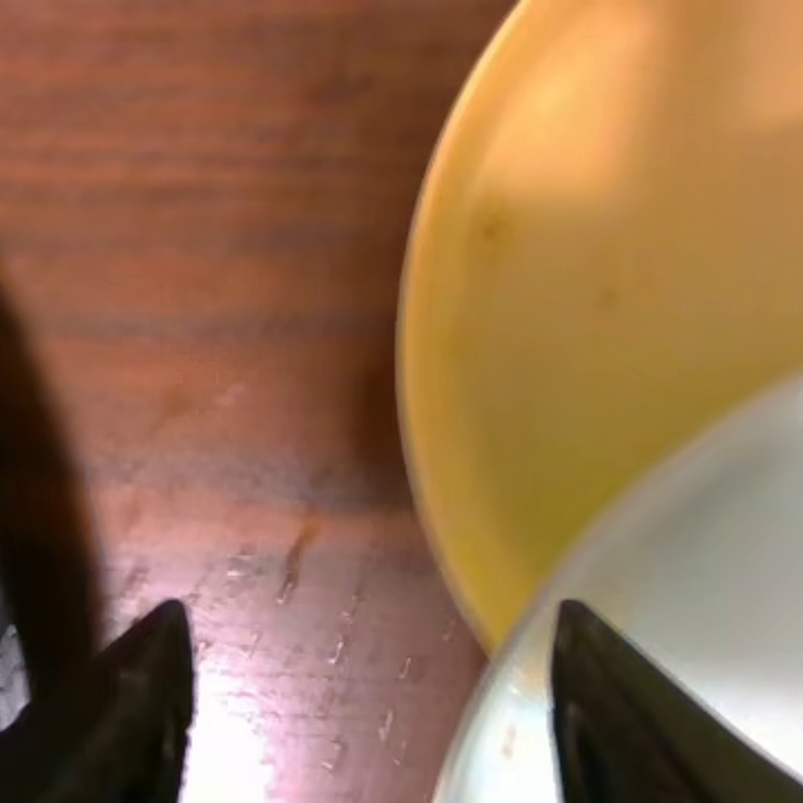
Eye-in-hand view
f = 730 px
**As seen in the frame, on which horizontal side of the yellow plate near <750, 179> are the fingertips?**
Left.

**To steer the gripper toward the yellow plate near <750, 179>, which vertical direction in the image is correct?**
Up.

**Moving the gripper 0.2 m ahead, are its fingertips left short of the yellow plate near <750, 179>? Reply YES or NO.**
NO.

